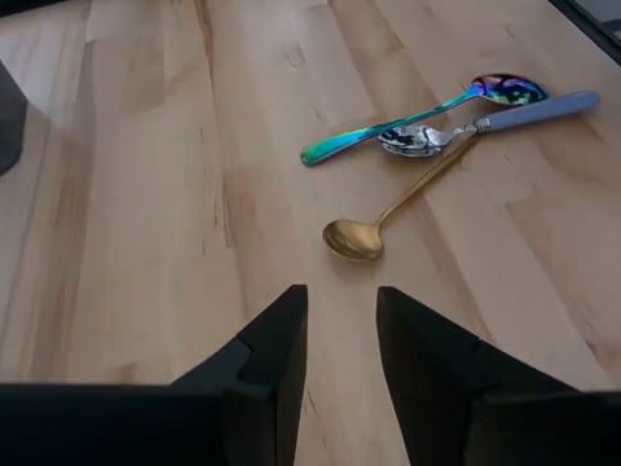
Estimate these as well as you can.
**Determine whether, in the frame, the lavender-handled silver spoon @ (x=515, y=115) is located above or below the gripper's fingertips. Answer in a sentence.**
In the frame, the lavender-handled silver spoon @ (x=515, y=115) is above the gripper's fingertips.

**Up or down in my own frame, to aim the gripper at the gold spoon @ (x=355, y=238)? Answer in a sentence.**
For pointing at the gold spoon @ (x=355, y=238), the required vertical shift in gripper coordinates is down.

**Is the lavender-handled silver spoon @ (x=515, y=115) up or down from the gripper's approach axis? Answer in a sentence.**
To aim directly at the lavender-handled silver spoon @ (x=515, y=115), the end effector must shift, in its own frame, up.

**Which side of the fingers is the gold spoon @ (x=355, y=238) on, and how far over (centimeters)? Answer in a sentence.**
The side-to-side move that centers the gripper on the gold spoon @ (x=355, y=238) is 1.7 cm right.

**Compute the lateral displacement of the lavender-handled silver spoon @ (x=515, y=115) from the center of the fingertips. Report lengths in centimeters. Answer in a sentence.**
The left/right gap between the gripper fingers and the lavender-handled silver spoon @ (x=515, y=115) measures 14.1 cm right.

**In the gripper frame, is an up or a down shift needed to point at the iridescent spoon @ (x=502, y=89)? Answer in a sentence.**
To aim directly at the iridescent spoon @ (x=502, y=89), the end effector must shift, in its own frame, up.

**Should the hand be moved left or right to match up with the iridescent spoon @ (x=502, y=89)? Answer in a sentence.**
To line up with the iridescent spoon @ (x=502, y=89), the gripper must shift right.

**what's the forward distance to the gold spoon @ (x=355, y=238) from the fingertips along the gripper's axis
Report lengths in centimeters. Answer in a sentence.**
Projected onto the approach axis, the distance from the fingertips to the gold spoon @ (x=355, y=238) comes to 15.3 cm.

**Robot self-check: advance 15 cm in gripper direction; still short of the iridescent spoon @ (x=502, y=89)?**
Yes.

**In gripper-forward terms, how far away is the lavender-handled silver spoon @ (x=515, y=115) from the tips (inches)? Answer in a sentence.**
The remaining forward travel before the fingers are even with the lavender-handled silver spoon @ (x=515, y=115) is 8.9 in.

